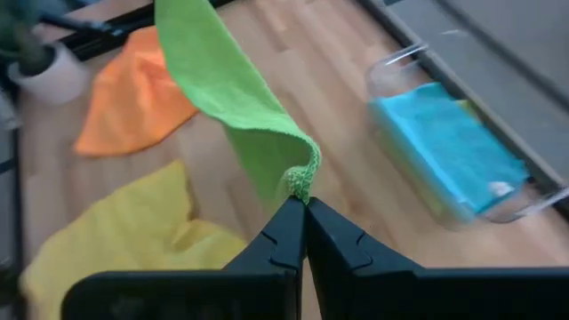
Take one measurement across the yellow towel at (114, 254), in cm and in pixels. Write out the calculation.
Real size ~ 24.4 cm
Edge pixels: (28, 296), (188, 219)
Size in the image = sqrt((188 - 28)**2 + (296 - 219)**2) = 178 px
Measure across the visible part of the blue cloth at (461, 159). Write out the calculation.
Real size ~ 20.6 cm
Edge pixels: (394, 96), (504, 199)
Size in the image = sqrt((504 - 394)**2 + (199 - 96)**2) = 151 px
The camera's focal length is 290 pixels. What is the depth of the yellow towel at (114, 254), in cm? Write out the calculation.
Depth = focal length * real size / size in the image = 290 * 24.4 / 178 = 39.8 cm
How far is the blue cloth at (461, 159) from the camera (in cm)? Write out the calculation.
Depth = focal length * real size / size in the image = 290 * 20.6 / 151 = 39.6 cm
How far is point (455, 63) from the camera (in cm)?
51.2
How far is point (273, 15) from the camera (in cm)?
62.7
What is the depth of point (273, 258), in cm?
6.2
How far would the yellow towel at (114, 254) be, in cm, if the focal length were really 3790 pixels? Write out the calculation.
Depth = focal length * real size / size in the image = 3790 * 24.4 / 178 = 519.5 cm
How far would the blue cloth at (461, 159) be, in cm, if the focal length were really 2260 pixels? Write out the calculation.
Depth = focal length * real size / size in the image = 2260 * 20.6 / 151 = 308.3 cm
